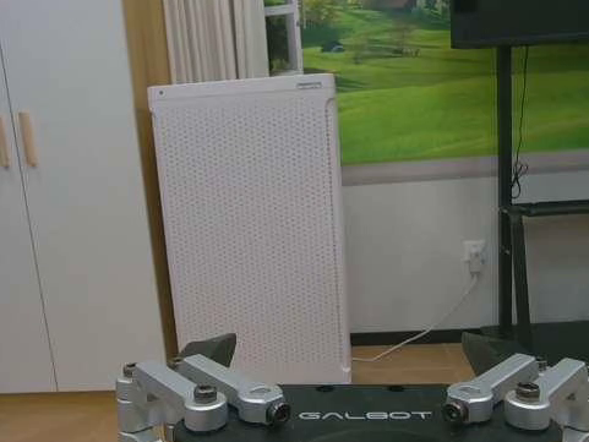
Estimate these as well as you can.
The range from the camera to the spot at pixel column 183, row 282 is 1.5 m.
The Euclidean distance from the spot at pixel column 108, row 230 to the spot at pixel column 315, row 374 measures 0.8 m.
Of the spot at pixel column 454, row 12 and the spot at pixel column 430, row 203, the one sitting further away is the spot at pixel column 430, row 203.
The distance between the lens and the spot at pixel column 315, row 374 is 1.5 m.
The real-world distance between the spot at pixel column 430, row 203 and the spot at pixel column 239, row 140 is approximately 0.9 m.
